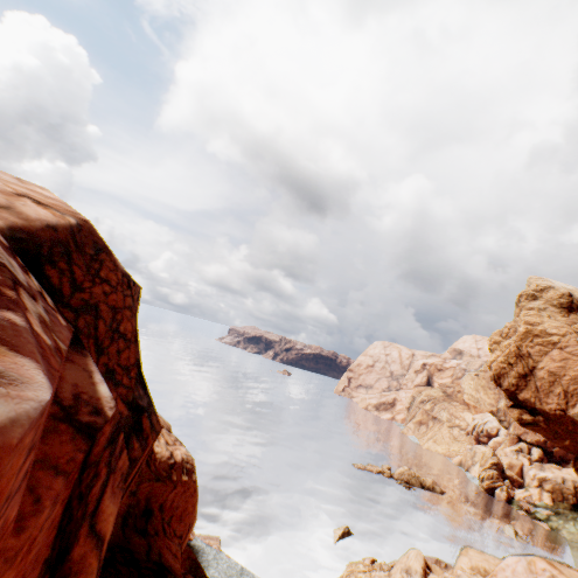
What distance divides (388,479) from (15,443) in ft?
256

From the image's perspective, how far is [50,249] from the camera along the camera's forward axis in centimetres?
723

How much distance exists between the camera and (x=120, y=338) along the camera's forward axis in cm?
833

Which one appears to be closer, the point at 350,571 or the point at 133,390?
the point at 133,390

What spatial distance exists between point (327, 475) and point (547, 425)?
1354 inches

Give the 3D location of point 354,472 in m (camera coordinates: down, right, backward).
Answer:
(33.69, 12.11, -68.51)

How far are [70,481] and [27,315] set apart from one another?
2.28 m

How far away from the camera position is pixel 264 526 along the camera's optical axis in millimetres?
43012

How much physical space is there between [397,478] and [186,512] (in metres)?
65.4

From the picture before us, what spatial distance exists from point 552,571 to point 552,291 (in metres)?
50.0

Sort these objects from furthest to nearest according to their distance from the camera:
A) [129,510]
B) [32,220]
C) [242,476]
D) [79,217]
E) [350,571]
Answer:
[242,476], [350,571], [129,510], [79,217], [32,220]

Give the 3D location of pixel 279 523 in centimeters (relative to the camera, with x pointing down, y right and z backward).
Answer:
(2769, -103, -4433)

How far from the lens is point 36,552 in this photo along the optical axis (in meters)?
4.37

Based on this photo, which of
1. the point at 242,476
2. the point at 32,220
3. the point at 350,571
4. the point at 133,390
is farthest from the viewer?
the point at 242,476

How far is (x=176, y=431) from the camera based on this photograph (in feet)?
216

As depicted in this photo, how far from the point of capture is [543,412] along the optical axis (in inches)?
2018

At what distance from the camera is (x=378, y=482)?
2608 inches

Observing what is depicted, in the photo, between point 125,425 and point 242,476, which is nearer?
point 125,425

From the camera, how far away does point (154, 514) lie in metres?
13.8

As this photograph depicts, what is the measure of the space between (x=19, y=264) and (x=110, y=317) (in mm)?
2474

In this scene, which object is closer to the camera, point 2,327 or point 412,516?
point 2,327

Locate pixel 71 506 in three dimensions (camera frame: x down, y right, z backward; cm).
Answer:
(292, -291, -514)

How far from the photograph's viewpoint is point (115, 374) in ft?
25.3
